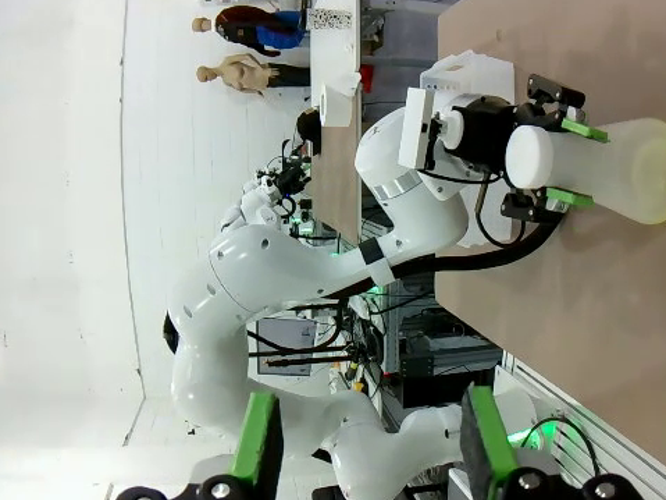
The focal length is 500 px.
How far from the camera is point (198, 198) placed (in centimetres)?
427.0

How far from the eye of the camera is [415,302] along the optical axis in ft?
6.281

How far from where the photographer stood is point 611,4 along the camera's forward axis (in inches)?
18.15

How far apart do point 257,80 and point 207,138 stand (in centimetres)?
66.0

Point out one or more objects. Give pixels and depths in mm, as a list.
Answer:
- flask (606, 170): 391 mm

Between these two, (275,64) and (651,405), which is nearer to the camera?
(651,405)

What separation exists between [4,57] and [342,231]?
3858mm

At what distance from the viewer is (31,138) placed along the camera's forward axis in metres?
3.847

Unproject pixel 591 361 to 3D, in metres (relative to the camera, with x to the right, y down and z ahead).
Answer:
(0.305, 0.129, 0.532)

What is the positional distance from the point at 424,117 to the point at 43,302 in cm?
456.6

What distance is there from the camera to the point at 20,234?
3.950 m

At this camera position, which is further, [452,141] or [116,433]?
[116,433]

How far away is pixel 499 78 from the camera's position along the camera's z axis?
0.680 metres

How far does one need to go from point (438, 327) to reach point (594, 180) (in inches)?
76.56

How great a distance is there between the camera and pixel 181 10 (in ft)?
12.987

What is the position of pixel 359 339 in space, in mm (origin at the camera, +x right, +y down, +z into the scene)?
(116, 392, 2202)

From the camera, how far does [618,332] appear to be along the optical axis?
48.9cm

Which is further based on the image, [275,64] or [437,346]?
[275,64]
